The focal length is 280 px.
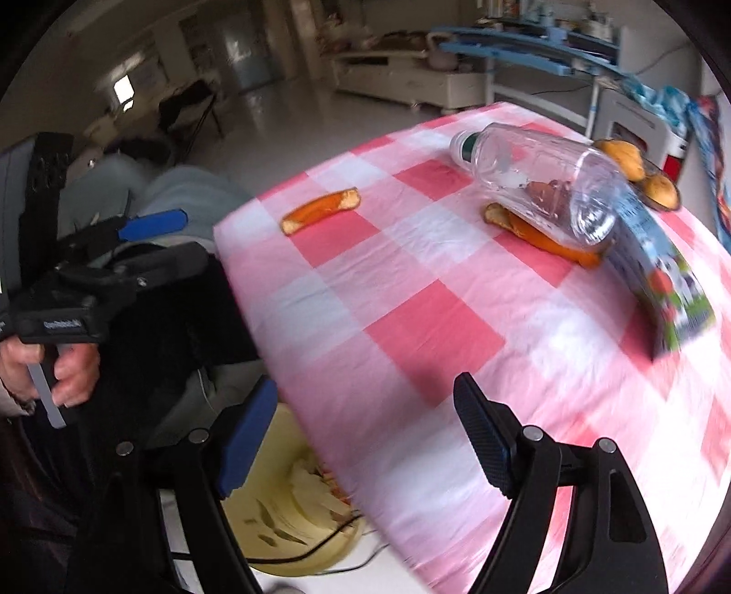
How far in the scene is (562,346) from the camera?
0.411 ft

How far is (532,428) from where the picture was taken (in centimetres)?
7.0

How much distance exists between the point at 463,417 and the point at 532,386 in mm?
48

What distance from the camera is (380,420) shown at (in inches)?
4.76

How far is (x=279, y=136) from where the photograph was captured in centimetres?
157.2

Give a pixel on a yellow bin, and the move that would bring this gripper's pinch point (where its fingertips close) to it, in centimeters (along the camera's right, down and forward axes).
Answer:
(274,503), offset (-15.9, 30.7, 25.7)

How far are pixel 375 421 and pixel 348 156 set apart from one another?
0.257 meters

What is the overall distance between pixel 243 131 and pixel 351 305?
2511mm

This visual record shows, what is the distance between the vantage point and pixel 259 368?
1.964ft

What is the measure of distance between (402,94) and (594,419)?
6.248 ft

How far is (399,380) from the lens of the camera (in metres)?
0.131

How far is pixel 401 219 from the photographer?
0.197m

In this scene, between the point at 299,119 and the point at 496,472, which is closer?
the point at 496,472

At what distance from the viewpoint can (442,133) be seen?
0.278 meters

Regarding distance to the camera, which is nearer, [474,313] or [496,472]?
[496,472]

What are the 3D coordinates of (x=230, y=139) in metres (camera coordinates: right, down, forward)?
(-1.135, -1.411, 1.850)

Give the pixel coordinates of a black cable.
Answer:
(282, 560)

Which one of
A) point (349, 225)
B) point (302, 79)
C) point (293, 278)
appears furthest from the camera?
point (302, 79)

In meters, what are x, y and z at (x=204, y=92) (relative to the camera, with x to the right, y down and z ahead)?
(-1.436, -1.928, 1.644)

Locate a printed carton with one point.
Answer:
[663, 274]

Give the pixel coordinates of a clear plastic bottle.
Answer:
(539, 183)
